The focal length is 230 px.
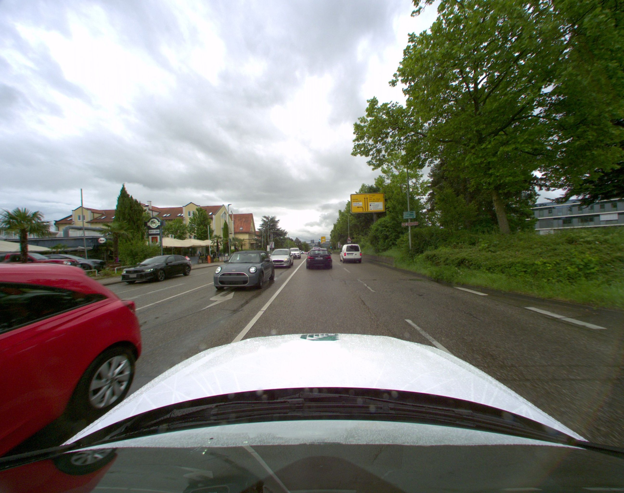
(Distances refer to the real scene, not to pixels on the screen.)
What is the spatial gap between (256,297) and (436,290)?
570 centimetres

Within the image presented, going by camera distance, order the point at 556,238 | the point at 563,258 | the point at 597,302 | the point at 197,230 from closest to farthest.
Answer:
1. the point at 597,302
2. the point at 563,258
3. the point at 556,238
4. the point at 197,230

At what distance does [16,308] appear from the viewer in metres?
1.84

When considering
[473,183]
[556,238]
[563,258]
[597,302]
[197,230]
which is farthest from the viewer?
[197,230]

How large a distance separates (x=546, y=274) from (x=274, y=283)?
8846 mm

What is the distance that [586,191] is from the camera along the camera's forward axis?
15897 mm

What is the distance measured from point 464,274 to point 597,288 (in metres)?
3.60

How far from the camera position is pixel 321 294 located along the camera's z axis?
7.42 m

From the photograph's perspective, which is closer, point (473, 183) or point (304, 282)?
point (304, 282)

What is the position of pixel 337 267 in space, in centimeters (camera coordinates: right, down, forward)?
(152, 155, 1657)

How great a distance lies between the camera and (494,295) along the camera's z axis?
705cm

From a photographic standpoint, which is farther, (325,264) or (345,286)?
(325,264)

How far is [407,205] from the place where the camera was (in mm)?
19742

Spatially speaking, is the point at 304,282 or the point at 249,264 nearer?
the point at 249,264

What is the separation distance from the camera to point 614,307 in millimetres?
4930

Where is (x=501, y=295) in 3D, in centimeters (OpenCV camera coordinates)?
(530, 142, 667)

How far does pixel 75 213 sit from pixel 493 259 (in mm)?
83265

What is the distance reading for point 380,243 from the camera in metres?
21.7

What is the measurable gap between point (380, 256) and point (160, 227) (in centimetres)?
2089

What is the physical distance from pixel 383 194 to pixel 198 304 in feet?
72.8

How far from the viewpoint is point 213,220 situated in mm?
58283

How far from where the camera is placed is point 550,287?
627 centimetres

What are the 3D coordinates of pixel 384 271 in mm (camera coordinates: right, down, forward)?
(3974, 1510, 13571)
